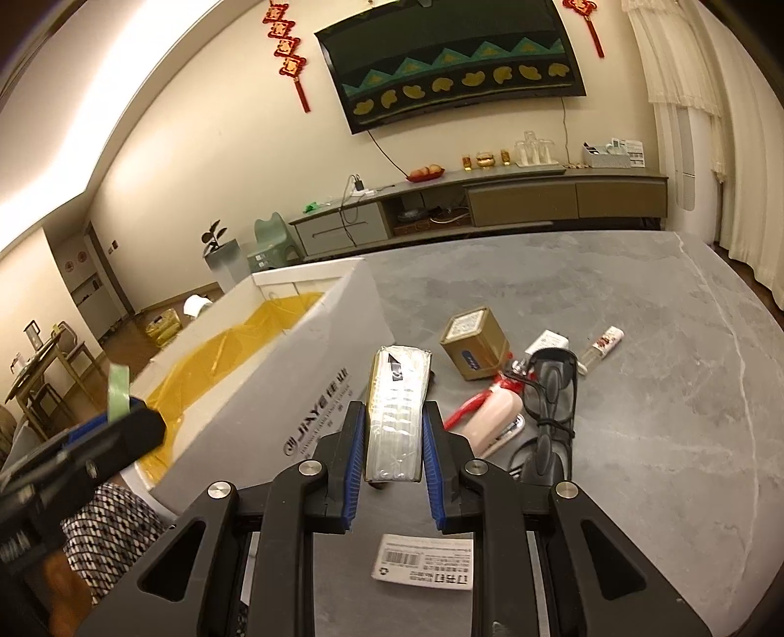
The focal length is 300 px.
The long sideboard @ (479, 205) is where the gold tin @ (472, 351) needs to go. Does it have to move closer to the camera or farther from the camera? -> Farther.
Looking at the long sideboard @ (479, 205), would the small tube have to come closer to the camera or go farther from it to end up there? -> Farther.
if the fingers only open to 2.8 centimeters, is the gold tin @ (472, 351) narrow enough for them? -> No.
